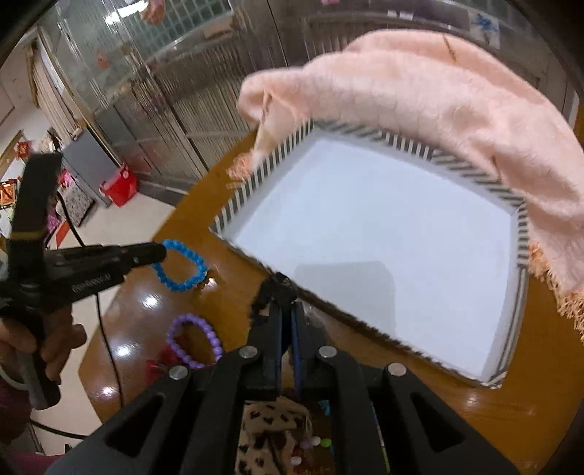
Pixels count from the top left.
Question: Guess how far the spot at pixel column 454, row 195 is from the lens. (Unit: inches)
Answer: 8.4 inches.

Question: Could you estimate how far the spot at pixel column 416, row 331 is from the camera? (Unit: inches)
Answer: 6.5 inches.

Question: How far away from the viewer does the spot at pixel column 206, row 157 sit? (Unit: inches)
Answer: 46.0 inches.

